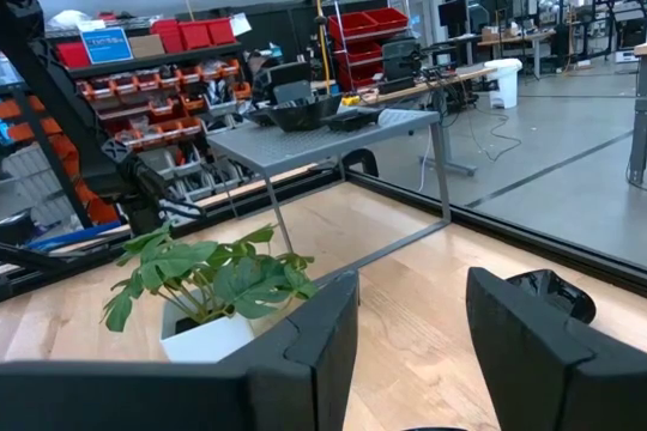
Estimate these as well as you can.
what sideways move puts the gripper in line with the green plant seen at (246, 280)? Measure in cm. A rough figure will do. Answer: Left 11 centimeters
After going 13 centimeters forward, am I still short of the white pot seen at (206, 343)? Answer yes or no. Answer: Yes
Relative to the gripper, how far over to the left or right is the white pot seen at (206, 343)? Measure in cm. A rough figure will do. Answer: Left 15 centimeters
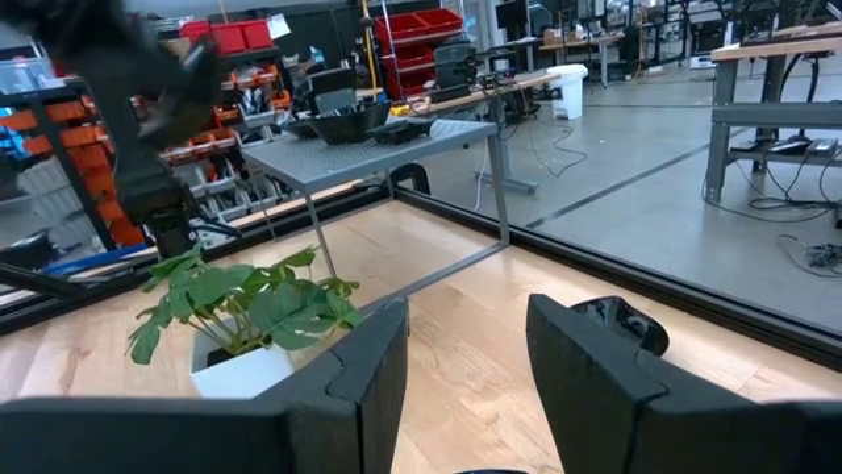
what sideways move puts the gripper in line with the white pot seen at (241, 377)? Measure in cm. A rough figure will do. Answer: Left 15 centimeters
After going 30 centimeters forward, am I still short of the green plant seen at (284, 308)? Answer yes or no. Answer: No
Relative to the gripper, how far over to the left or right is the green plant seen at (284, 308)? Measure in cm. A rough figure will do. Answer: Left 11 centimeters
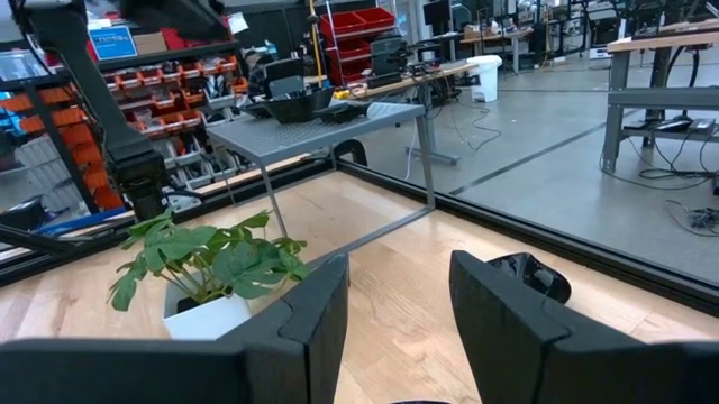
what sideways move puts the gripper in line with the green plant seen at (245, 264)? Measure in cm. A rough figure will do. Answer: Left 11 centimeters
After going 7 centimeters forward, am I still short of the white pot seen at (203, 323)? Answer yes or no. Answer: Yes
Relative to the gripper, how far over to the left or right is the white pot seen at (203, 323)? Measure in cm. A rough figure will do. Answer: Left 15 centimeters
